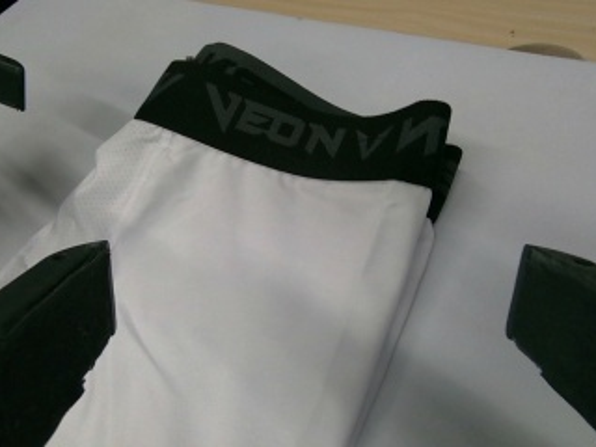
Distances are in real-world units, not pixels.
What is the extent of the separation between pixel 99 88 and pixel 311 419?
28.4 centimetres

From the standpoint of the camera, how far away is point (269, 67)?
19.8cm

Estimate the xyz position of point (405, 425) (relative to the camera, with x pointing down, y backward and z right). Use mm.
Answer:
(65, -131, 34)

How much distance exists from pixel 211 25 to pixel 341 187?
0.717 ft

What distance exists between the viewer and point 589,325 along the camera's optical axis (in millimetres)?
73

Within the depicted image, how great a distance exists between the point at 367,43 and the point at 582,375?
223 mm

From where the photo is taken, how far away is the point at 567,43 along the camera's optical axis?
0.240 m

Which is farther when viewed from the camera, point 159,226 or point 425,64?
point 425,64

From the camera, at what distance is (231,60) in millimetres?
194

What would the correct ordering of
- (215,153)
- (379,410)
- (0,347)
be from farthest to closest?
(215,153) > (379,410) > (0,347)

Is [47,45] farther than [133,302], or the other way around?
[47,45]

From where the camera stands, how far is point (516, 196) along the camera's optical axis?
0.168 m

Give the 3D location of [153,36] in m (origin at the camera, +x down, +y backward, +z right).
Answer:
(-0.156, -0.328, -0.120)

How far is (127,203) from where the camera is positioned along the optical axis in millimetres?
197

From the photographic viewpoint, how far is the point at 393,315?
151 mm

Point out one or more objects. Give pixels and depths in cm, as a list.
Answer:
- waistband [304, 125]: 18.5 cm

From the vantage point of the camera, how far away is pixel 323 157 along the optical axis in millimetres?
177

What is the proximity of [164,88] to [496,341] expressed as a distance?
0.179m
